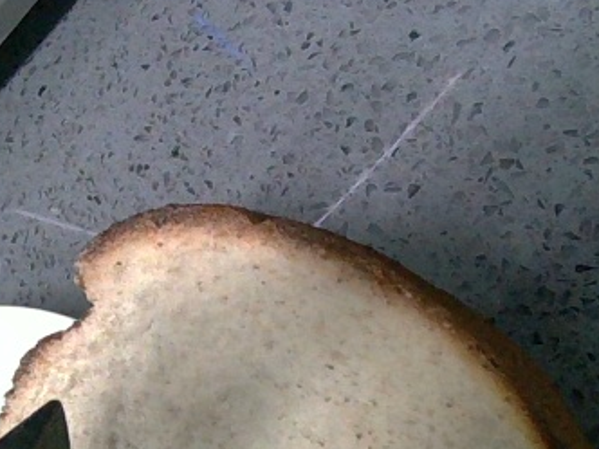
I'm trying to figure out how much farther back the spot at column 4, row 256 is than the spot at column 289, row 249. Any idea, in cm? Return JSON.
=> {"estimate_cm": 8}
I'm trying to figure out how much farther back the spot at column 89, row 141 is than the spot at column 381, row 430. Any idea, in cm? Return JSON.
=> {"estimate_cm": 9}
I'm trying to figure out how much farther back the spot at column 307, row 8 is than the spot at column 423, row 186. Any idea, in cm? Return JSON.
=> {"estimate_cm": 2}
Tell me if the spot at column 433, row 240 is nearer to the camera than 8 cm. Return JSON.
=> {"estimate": false}
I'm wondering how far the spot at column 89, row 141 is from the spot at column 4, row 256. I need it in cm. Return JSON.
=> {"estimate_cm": 4}
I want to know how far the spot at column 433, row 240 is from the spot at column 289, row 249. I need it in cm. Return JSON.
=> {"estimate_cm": 4}
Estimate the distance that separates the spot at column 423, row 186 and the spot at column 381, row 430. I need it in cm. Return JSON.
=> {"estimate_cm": 6}
